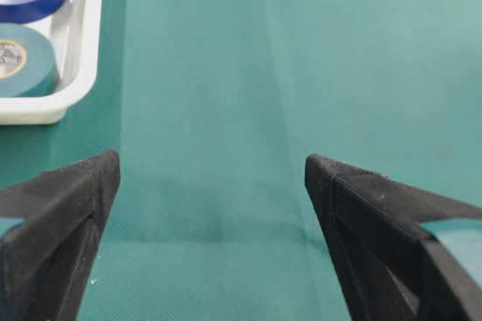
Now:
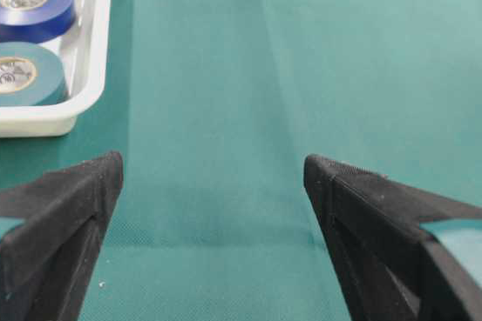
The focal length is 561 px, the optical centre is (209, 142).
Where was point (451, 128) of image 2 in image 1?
[448, 120]
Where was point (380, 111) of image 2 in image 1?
[377, 101]
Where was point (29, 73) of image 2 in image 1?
[19, 57]
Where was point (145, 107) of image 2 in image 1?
[139, 93]
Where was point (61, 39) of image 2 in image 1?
[52, 19]
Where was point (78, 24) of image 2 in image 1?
[69, 2]
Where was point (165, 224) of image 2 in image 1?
[157, 219]
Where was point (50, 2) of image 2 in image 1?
out of view
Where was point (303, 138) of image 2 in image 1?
[298, 129]
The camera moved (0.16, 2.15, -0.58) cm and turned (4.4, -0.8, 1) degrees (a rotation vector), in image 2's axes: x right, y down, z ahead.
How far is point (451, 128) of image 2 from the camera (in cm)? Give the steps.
Same point in image 1: (448, 120)
Lens distortion: small
Corrected for the turn = (448, 120) rotated by (-4.4, 0.8, -1) degrees = (457, 159)
Disparity in y = 159 − 128 = 31 px
Pixels from centre = 159 − 142 = 17 px
Depth = (focal length × move down − pixels from centre × move ahead) / disparity = (561 × 2.15 − 17 × (-0.58)) / 31 = (1206.15 − (-9.86)) / 31 = 1216.01 / 31 = 39.2 cm
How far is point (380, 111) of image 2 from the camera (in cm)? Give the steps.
Same point in image 1: (377, 101)
Lens distortion: small
Corrected for the turn = (377, 101) rotated by (-4.4, 0.8, -1) degrees = (385, 141)
Disparity in y = 141 − 111 = 30 px
Pixels from centre = 141 − 142 = -1 px
Depth = (focal length × move down − pixels from centre × move ahead) / disparity = (561 × 2.15 − (-1) × (-0.58)) / 30 = (1206.15 − 0.58) / 30 = 1205.57 / 30 = 40.2 cm
